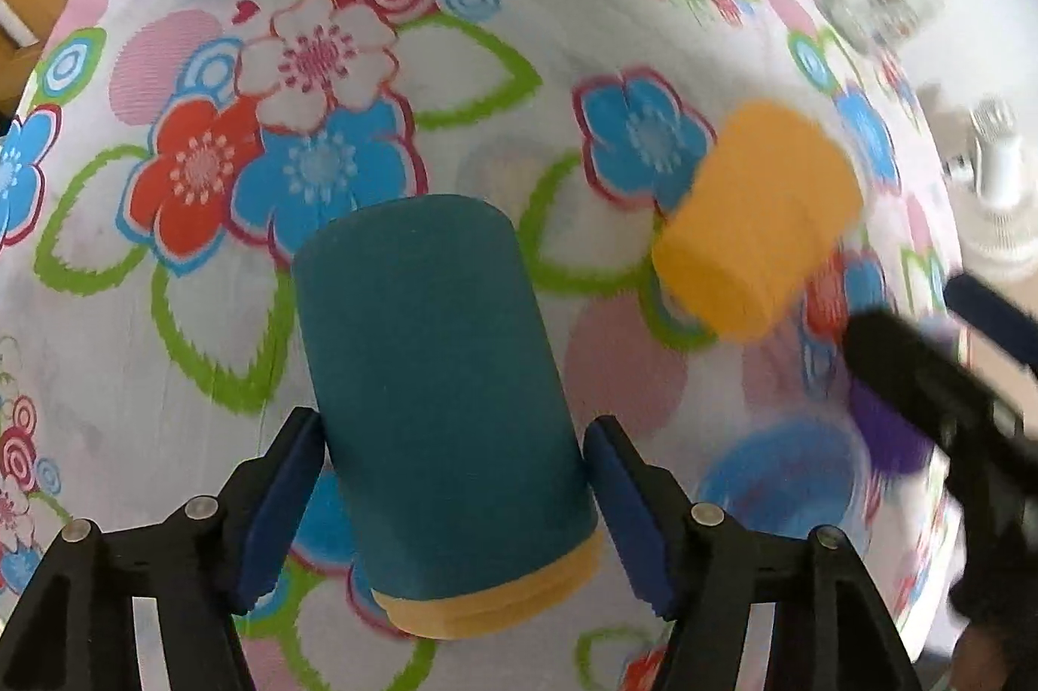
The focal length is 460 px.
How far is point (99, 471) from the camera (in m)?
0.131
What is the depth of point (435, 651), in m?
0.136
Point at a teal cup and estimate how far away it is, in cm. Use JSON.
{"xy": [440, 412], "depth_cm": 9.9}
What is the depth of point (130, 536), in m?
0.066
